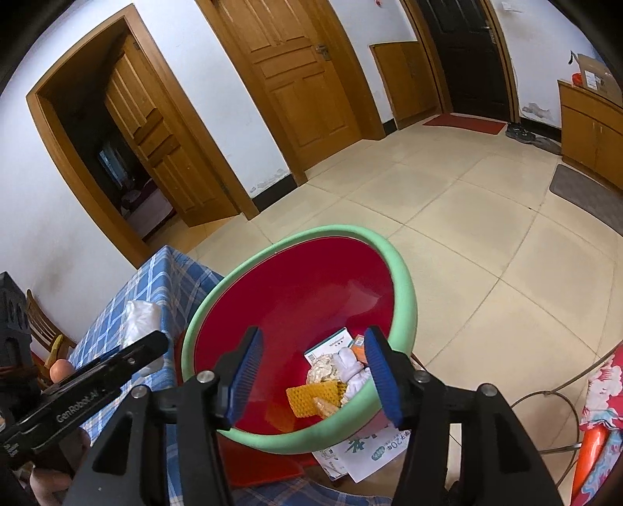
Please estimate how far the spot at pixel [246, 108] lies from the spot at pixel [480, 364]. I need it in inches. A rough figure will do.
70 in
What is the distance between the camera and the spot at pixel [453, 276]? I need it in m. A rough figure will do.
0.74 m
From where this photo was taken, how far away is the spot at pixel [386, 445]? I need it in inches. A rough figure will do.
11 in
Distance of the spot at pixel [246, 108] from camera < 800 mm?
No
